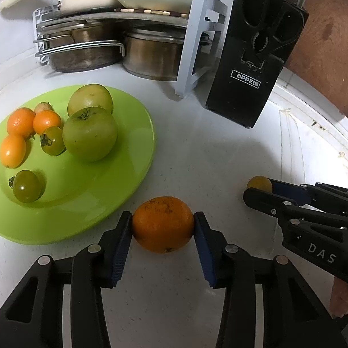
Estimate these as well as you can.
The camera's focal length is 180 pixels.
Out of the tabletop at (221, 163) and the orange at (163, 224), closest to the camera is the orange.
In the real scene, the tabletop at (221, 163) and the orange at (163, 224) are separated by 5 inches, point to point.
